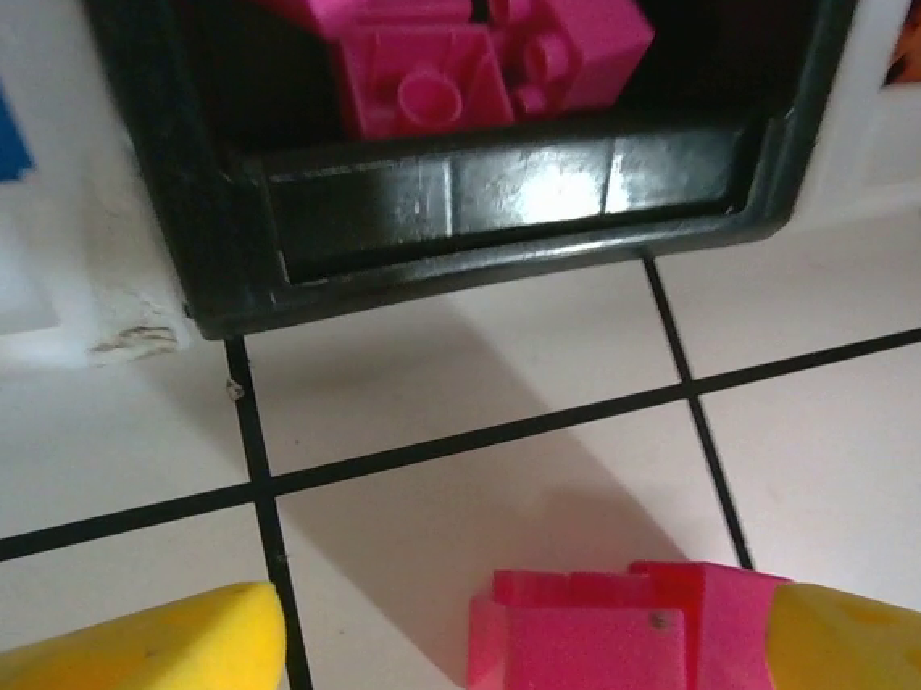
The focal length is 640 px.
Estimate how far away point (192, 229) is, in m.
0.091
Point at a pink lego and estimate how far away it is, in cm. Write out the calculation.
Pixel: (413, 79)
Edges: (341, 85), (498, 70)
Span in pixels = √((498 − 341)² + (85 − 70)²) = 158 px
Physical span ≈ 3.3 cm
Depth = focal length × physical span ÷ span in pixels = 640 × 3.3 ÷ 158 = 13.4 cm
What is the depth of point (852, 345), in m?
0.173
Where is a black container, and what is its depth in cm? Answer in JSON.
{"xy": [295, 224], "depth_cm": 9.9}
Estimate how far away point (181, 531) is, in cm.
12.0
